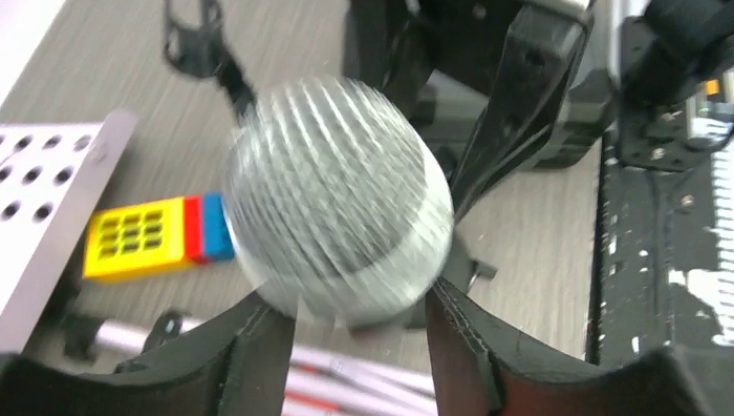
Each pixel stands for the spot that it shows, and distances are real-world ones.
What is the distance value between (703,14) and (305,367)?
43.6 centimetres

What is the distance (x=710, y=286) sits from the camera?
0.41m

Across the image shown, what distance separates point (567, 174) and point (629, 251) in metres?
0.10

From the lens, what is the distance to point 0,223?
446mm

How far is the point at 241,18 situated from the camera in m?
0.59

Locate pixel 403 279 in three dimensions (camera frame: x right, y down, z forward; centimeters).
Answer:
(0.8, 1.7, 10.3)

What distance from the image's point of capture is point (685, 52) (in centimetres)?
39.9

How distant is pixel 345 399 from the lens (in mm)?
341

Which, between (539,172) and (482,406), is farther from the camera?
(539,172)

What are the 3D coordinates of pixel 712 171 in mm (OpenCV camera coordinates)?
(352, -37, 459)

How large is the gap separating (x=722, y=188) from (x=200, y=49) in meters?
0.50

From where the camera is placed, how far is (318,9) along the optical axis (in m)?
0.59

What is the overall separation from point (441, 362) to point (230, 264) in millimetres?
376

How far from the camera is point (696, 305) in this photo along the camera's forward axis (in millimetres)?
407

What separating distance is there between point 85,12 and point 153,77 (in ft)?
0.54

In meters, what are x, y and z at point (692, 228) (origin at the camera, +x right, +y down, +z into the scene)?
(0.316, 0.020, 0.435)

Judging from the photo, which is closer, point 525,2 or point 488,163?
point 525,2

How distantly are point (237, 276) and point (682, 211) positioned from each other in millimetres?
445

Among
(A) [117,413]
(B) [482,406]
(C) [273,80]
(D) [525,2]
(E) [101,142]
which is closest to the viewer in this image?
(A) [117,413]

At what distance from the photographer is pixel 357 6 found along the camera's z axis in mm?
191

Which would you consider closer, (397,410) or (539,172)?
(397,410)

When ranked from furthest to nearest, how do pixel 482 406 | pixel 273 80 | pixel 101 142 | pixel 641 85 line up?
pixel 273 80
pixel 641 85
pixel 101 142
pixel 482 406

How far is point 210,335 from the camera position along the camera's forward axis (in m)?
0.09
